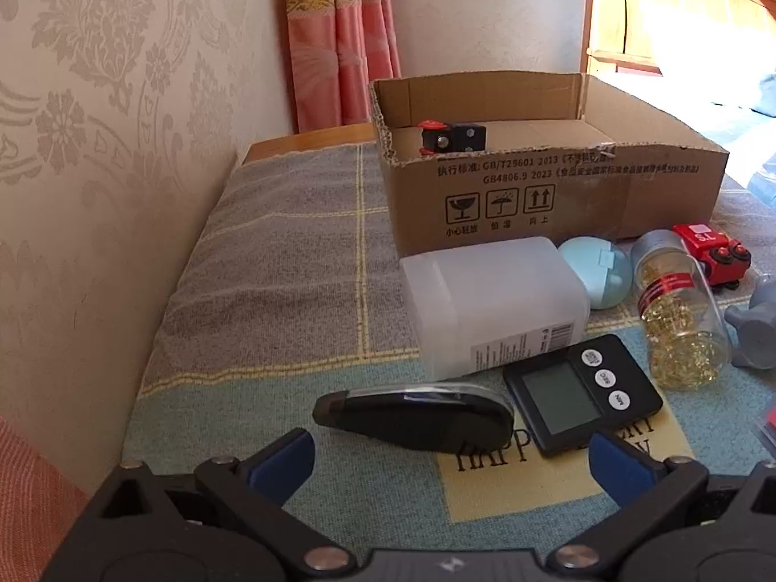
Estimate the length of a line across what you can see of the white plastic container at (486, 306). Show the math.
Actual size ≈ 6.2 cm
Edges: (483, 244), (512, 361)
Size in pixels = sqrt((512 - 483)^2 + (361 - 244)^2) = 121 px
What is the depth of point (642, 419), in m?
0.191
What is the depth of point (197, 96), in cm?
31.8
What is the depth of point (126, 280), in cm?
21.1
